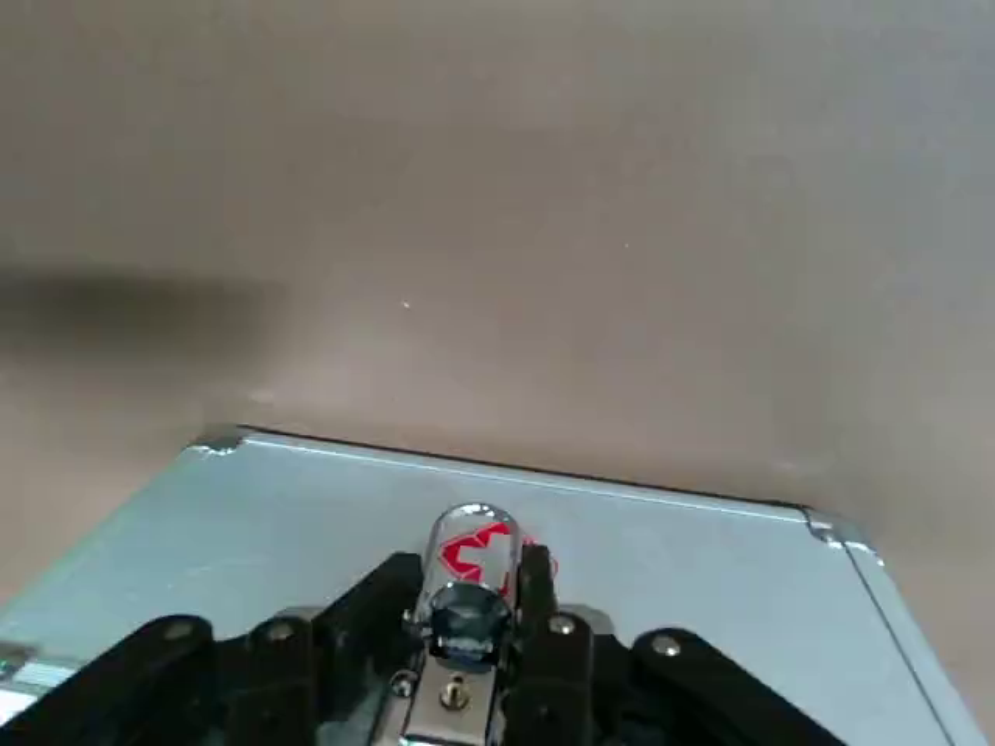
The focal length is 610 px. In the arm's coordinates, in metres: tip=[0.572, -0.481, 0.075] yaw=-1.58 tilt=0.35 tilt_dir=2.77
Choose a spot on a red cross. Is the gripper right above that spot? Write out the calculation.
Red cross: pixel (473, 555)
Spot straight below the gripper: (471, 566)
Error right in the picture ≈ 0.000 m
Error up in the picture ≈ 0.001 m
Picture right, in the arm's axes = (cos(yaw), sin(yaw)) = (cos(-1.58), sin(-1.58)) = (-0.009, -1.000)
Picture up, in the arm's axes = (-sin(yaw), cos(yaw)) = (1.000, -0.009)
Move = error right · picture right + error up · picture up = 0.000 · (-0.009, -1.000) + 0.001 · (1.000, -0.009) = (0.001, 0.000) m
New position = tip + move = (0.572, -0.481) + (0.001, 0.000) = (0.573, -0.481) m
Length of the move = √(0.001² + 0.000²) = 0.001 m
Lined up (within 0.02 m)? 0.001 < 0.02, so yes
